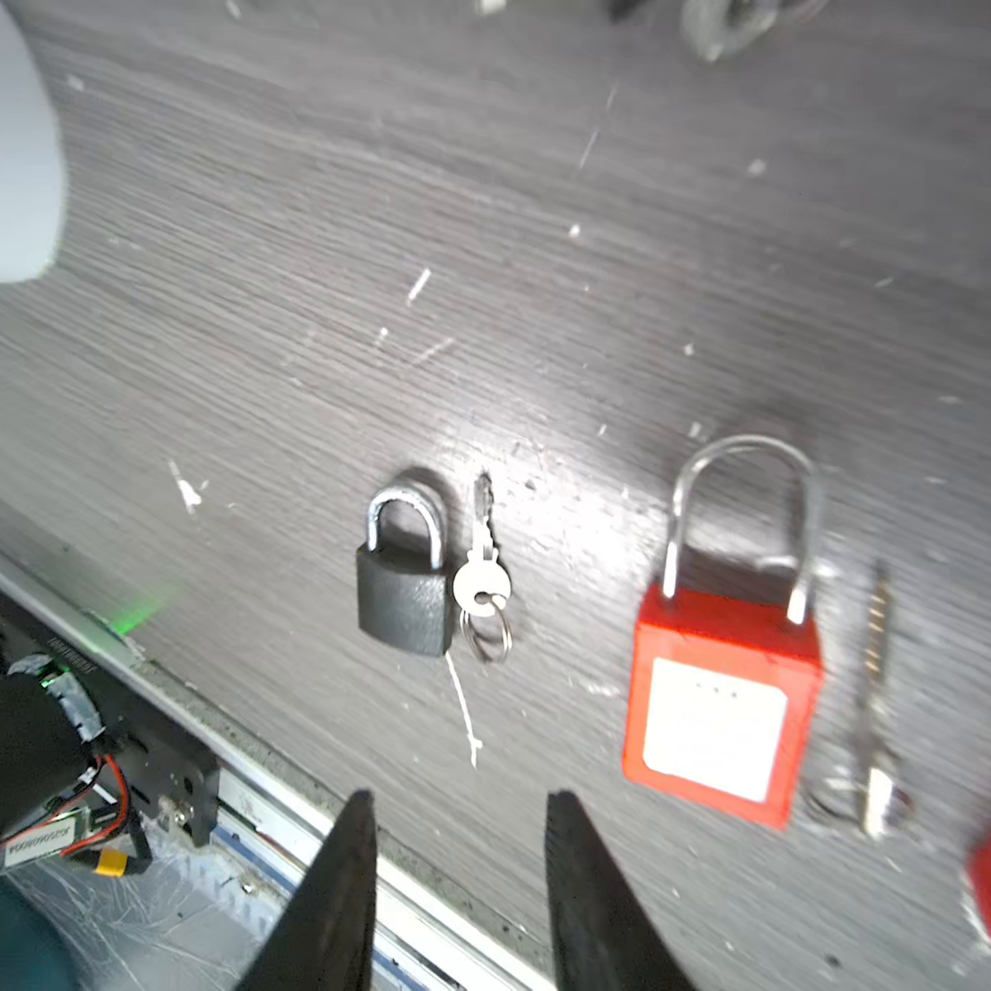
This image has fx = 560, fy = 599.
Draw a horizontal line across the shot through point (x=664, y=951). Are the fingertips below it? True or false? False.
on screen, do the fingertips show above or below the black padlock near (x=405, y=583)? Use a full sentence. In the picture, the fingertips are below the black padlock near (x=405, y=583).
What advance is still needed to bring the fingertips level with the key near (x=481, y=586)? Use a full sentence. The forward distance from the fingertips along the tool axis to the key near (x=481, y=586) is 7.6 centimeters.
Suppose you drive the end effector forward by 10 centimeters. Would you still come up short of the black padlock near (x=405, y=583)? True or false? False
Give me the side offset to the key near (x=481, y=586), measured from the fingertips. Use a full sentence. The left/right displacement of the key near (x=481, y=586) relative to the tool tip is 0.6 centimeters to the right.
